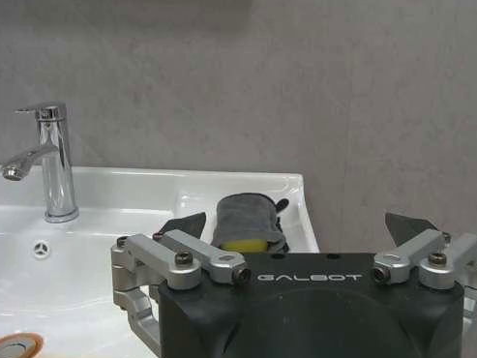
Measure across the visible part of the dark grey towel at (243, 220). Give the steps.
Physical span ≈ 8.6 cm
Edge pixels: (217, 218), (276, 223)
Span in the image = √((276 − 217)² + (223 − 218)²) = 59 px
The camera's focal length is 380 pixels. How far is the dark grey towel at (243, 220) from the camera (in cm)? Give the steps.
Distance = focal length × physical span / span in the image = 380 × 8.6 / 59 = 55.4 cm
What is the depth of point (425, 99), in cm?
69.9
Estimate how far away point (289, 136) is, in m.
0.699
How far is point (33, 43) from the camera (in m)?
0.645
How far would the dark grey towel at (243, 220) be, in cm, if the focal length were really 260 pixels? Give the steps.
Distance = focal length × physical span / span in the image = 260 × 8.6 / 59 = 37.9 cm
